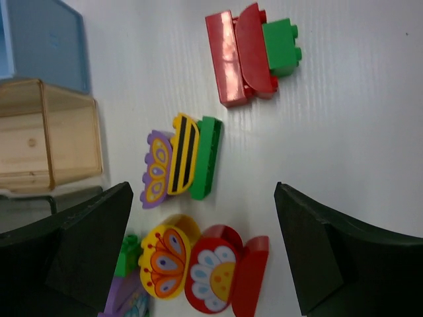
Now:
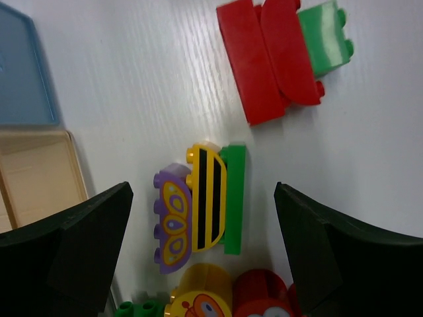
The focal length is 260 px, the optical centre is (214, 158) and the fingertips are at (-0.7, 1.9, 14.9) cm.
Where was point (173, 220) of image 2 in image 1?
[157, 168]
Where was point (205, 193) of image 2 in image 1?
[182, 149]
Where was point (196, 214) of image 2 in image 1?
[174, 165]
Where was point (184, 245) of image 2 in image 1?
[162, 188]
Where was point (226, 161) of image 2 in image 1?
[200, 127]
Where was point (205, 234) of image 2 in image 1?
[178, 181]
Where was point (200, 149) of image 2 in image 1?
[182, 116]
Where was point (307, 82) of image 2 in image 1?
[264, 76]
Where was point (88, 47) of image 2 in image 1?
[118, 40]
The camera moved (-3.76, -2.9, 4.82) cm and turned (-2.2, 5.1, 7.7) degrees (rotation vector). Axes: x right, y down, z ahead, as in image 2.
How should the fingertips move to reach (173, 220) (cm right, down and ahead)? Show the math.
Same point in image 1: (157, 168)
Lens distortion: small
With the camera's turn undone = (157, 168) rotated by (2.2, -5.1, -7.7) degrees = (134, 167)
Parallax in y = 167 - 220 = -53 px
Pixels from centre = 167 - 158 = 9 px
Depth = (focal length * move down - pixels from centre * move ahead) / parallax = (260 * (-2.9) - 9 * 4.82) / (-53) = (-754 - 43.38) / (-53) = -797.38 / (-53) = 15.0 cm
Right of the camera = (x - centre x) * depth / focal length = (173 - 214) * 15.0 / 260 = -2.4 cm
Down from the camera = (y - centre y) * depth / focal length = (220 - 158) * 15.0 / 260 = 3.6 cm
Offset = (right, down, depth) - fingertips = (-2.4, 3.6, 15.0) - (-0.7, 1.9, 14.9) = (-1.7, 1.7, 0.1) cm
Between the fingers? maybe
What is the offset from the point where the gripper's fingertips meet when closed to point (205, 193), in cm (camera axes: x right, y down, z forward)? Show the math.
Same point in image 1: (182, 149)
Lens distortion: small
With the camera's turn undone = (182, 149) rotated by (2.2, -5.1, -7.7) degrees = (157, 145)
Parallax in x = 157 - 205 = -48 px
Pixels from centre = 157 - 214 = -57 px
Depth = (focal length * move right - pixels from centre * move ahead) / parallax = (260 * (-3.76) - (-57) * 4.82) / (-48) = (-977.6 - (-274.74)) / (-48) = -702.86 / (-48) = 14.6 cm
Right of the camera = (x - centre x) * depth / focal length = (205 - 214) * 14.6 / 260 = -0.5 cm
Down from the camera = (y - centre y) * depth / focal length = (193 - 158) * 14.6 / 260 = 2.0 cm
Offset = (right, down, depth) - fingertips = (-0.5, 2.0, 14.6) - (-0.7, 1.9, 14.9) = (0.2, 0.1, -0.3) cm
Between the fingers? yes
